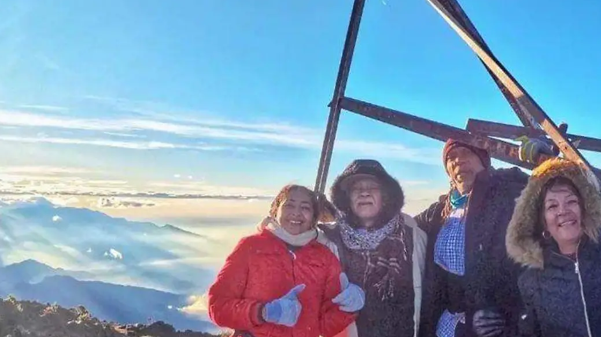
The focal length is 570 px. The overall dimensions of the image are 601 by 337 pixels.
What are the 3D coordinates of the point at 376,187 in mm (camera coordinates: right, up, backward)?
(621, -152, -4542)

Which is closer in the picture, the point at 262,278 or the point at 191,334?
the point at 262,278

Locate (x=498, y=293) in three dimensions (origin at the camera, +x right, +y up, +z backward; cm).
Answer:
(147, -92, -417)

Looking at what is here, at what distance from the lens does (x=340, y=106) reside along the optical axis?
22.6ft

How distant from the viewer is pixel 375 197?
4.52 m

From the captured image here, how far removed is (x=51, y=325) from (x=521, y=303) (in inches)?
419

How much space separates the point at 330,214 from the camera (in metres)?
4.63

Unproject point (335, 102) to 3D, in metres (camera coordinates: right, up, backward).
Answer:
(0.44, 0.80, -6.90)

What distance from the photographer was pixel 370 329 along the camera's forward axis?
14.5 ft

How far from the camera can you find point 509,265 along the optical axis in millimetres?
4082

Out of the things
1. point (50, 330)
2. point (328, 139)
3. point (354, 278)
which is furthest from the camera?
point (50, 330)

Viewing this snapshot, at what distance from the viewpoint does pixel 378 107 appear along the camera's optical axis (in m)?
7.00

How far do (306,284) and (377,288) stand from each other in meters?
0.62

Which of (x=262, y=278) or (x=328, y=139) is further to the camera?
(x=328, y=139)

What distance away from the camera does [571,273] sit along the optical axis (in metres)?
3.35

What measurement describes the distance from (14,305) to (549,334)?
11785 millimetres

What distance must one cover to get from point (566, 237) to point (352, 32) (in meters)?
3.86

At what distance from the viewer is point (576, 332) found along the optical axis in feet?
10.9

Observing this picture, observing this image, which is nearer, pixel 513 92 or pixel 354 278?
pixel 354 278

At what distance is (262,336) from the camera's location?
406 centimetres

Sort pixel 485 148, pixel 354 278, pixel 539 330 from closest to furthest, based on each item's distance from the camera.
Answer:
pixel 539 330, pixel 354 278, pixel 485 148

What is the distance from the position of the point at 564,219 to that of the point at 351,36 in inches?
149

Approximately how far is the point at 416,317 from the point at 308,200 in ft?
4.08
